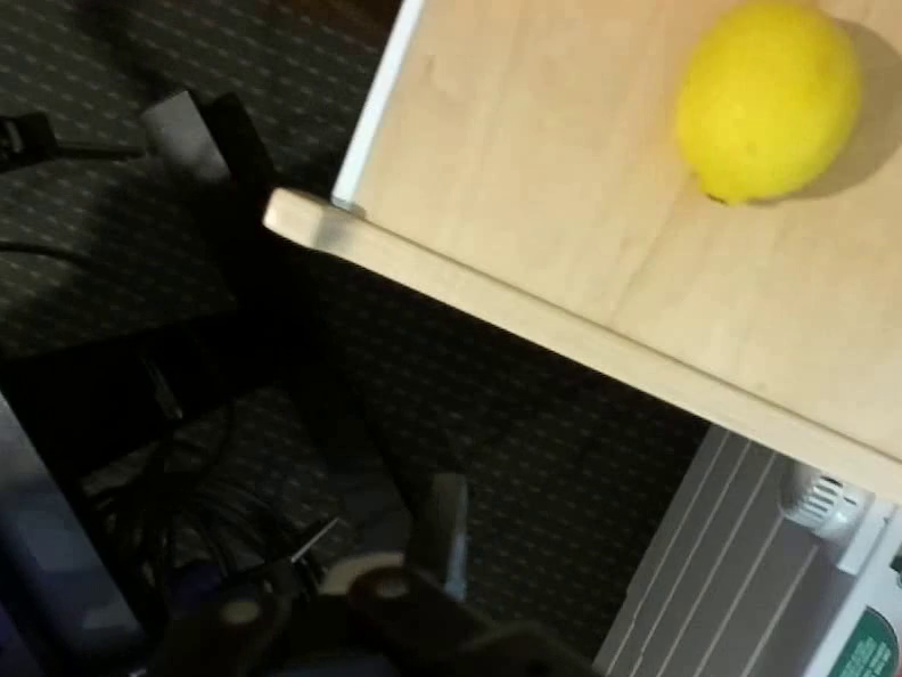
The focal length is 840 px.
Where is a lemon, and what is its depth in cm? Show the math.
Pixel: (765, 102)
Edges: (675, 102), (860, 102)
Apparent size = 860 - 675 = 185 px
Actual size ~ 7.0 cm
Depth = focal length * actual size / apparent size = 840 * 7.0 / 185 = 31.8 cm
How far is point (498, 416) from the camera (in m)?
1.153
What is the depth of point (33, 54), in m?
1.040
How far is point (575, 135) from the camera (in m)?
0.373
